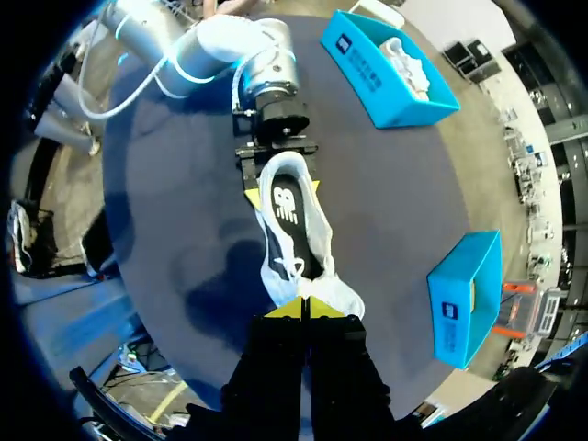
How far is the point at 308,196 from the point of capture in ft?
0.909

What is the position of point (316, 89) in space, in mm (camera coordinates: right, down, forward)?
(23, -326, 379)

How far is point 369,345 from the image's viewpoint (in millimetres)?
378

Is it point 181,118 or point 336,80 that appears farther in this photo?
point 336,80

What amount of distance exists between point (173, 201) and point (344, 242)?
1.082 feet

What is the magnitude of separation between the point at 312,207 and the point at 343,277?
0.549 ft

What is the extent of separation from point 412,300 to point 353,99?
0.541 metres

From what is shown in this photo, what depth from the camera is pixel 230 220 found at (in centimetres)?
31.1

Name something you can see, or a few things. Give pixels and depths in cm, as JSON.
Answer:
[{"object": "black insole", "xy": [287, 216], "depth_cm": 30.2}]

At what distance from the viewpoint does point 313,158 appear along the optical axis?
316 millimetres

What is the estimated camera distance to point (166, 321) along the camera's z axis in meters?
0.258

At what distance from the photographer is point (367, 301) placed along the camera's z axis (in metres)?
0.381

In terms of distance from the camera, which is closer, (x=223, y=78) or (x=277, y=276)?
(x=277, y=276)

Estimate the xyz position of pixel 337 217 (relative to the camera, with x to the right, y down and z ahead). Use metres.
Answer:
(0.060, -0.017, 0.370)

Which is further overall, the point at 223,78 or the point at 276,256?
the point at 223,78

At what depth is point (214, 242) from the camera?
0.988 ft

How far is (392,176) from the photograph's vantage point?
42.1 cm

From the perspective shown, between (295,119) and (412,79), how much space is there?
1.519 ft
